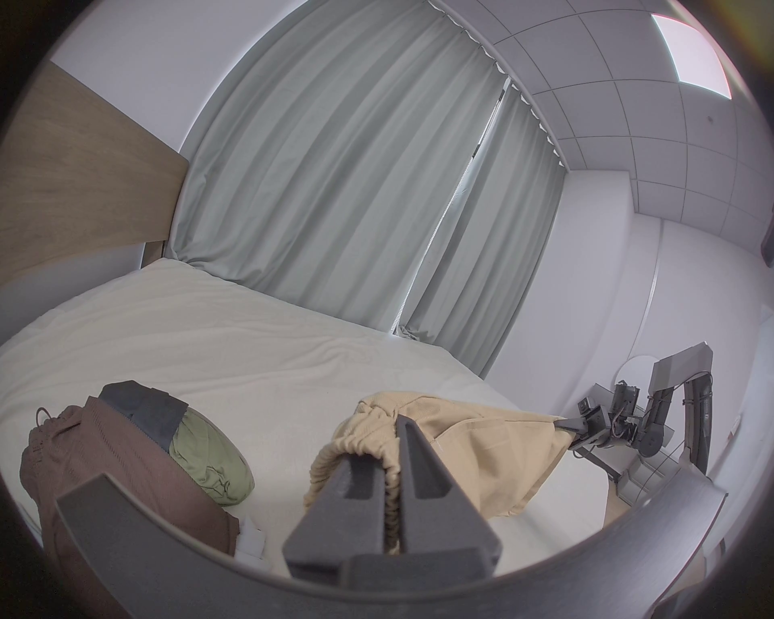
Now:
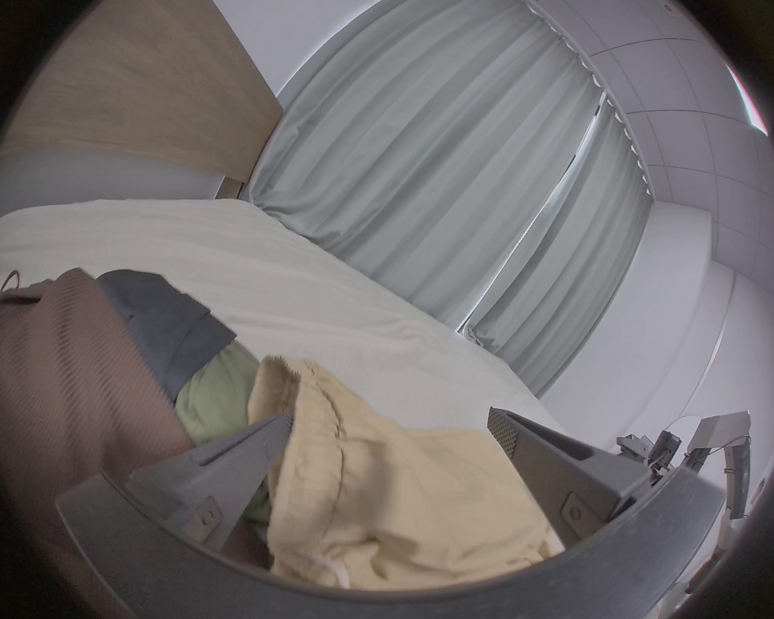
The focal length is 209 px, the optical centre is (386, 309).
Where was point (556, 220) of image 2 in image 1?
[465, 213]
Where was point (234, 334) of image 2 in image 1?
[186, 404]
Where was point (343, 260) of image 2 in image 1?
[270, 294]
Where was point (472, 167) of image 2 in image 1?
[374, 183]
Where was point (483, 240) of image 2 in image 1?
[396, 247]
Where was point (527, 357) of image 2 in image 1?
[464, 339]
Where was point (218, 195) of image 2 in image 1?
[143, 261]
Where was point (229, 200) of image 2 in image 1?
[155, 265]
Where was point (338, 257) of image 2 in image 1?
[265, 293]
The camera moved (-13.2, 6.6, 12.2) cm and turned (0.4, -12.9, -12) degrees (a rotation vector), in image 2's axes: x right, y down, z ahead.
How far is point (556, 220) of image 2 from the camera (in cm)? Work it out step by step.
In image 1: (465, 213)
Lens distortion: too large to triangulate
Depth by eye ≈ 107.0 cm
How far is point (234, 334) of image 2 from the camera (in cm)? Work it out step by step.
In image 1: (186, 404)
Lens distortion: too large to triangulate
Depth by eye ≈ 18.5 cm
